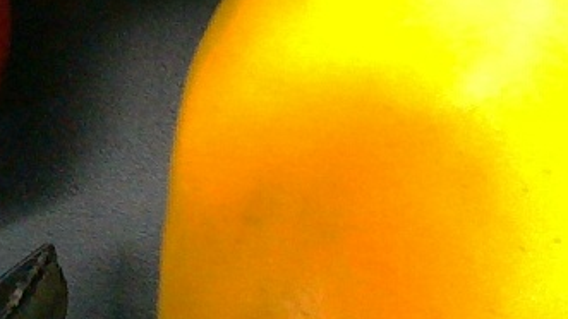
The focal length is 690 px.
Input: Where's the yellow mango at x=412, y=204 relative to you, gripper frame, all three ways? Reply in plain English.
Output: To touch the yellow mango at x=412, y=204, the robot must shift its gripper 0.006 meters right, 0.026 meters up and 0.020 meters back.
